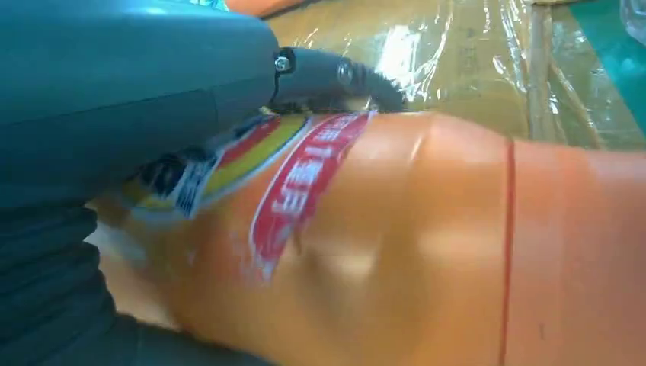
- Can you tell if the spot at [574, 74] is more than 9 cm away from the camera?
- yes
